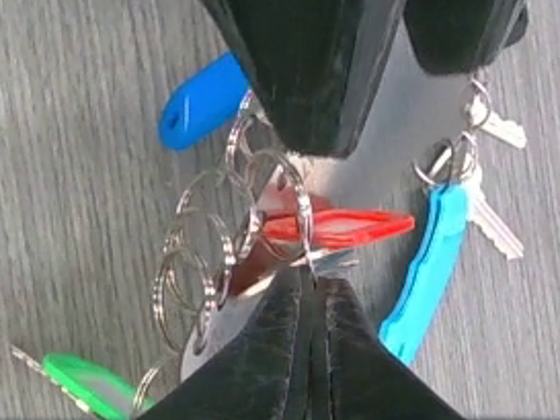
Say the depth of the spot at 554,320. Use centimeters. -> 30.5
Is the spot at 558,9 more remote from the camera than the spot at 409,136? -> Yes.
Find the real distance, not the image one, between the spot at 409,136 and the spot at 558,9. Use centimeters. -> 9.5
